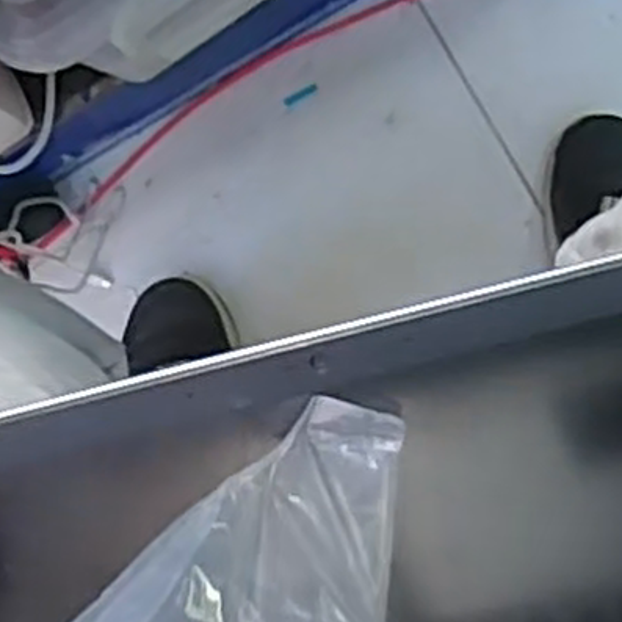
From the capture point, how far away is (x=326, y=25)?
3.219ft

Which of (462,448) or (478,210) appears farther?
(478,210)

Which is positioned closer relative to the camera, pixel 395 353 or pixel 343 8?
pixel 395 353

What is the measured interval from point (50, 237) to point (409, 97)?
337mm

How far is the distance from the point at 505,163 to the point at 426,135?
0.07 m

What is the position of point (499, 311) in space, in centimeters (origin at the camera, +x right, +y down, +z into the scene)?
(4.4, 0.0, 26.4)

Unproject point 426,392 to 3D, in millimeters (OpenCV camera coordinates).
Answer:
(49, 35, 480)

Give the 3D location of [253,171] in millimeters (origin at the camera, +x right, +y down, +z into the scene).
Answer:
(-53, -127, 1012)

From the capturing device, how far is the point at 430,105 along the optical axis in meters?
0.98

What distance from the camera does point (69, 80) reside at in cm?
88.0

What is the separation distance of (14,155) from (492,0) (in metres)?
0.42

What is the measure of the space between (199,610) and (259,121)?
0.81 meters

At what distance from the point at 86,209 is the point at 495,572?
0.64m

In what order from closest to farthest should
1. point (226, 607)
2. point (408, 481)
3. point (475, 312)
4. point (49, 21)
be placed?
1. point (226, 607)
2. point (475, 312)
3. point (408, 481)
4. point (49, 21)

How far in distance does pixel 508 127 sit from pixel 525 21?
3.60 inches

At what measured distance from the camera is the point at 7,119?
86.3 cm

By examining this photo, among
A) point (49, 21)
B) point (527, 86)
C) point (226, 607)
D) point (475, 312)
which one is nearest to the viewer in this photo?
point (226, 607)

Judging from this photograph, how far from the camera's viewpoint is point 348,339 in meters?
0.27

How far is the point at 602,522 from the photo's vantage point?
1.489ft

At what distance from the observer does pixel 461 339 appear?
0.873ft

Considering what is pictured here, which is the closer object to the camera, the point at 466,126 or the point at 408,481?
the point at 408,481

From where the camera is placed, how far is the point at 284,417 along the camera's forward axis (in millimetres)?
268

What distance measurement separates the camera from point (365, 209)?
100.5 centimetres
